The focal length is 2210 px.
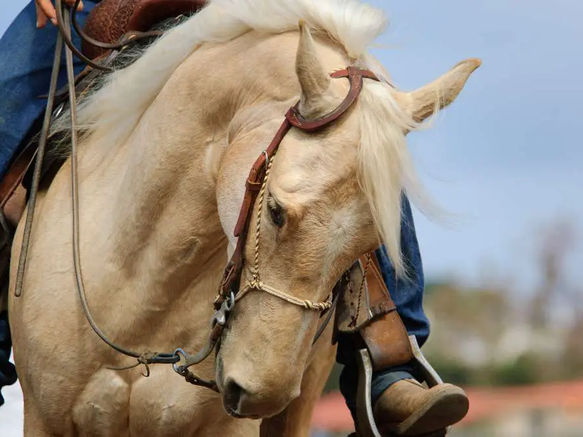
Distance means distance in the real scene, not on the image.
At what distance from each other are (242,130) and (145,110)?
1.17 meters

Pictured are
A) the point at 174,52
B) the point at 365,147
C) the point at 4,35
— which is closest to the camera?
the point at 365,147

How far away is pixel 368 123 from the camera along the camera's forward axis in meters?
7.60

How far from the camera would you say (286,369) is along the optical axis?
7551 millimetres

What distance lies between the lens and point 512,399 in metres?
28.6

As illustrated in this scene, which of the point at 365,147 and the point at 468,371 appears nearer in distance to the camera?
the point at 365,147

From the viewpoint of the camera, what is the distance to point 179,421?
898 centimetres

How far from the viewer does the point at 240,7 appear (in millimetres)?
8570

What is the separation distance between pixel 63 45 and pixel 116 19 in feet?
1.19

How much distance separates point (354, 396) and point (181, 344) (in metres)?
1.80

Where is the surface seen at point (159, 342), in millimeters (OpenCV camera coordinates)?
(-535, 503, 8969)

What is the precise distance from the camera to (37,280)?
9188mm

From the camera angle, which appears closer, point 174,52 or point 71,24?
point 174,52

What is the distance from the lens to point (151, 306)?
888cm

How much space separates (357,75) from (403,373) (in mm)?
2655

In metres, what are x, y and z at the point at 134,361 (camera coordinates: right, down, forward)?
(-0.63, 0.58, 8.95)

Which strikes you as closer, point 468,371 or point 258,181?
point 258,181

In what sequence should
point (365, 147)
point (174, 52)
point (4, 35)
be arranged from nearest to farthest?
point (365, 147), point (174, 52), point (4, 35)

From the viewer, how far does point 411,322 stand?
1093 centimetres

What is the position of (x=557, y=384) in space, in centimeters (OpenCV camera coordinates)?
(370, 231, 3070)

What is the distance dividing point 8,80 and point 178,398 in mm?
2014

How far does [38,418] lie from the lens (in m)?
9.32

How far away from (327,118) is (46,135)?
2344 millimetres
